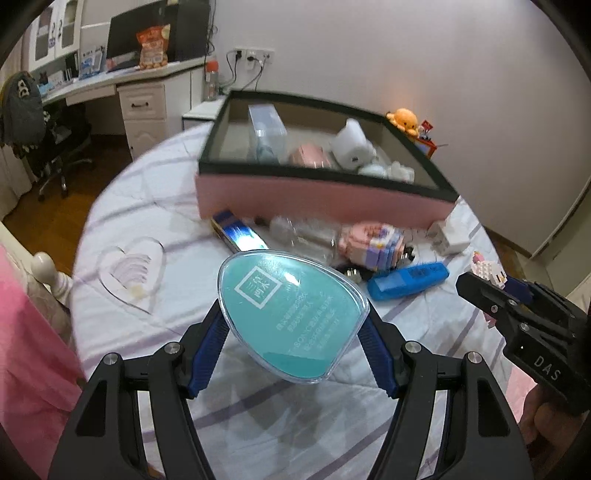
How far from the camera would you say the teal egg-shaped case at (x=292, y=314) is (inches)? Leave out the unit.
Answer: 3.6
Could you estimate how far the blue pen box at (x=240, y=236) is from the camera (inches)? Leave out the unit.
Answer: 6.8
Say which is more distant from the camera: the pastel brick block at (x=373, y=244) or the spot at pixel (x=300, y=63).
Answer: spot at pixel (x=300, y=63)
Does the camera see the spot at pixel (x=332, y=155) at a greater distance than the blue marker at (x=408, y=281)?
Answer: yes
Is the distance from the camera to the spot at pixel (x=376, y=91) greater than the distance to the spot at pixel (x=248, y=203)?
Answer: yes
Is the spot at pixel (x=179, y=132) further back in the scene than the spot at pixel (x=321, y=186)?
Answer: yes
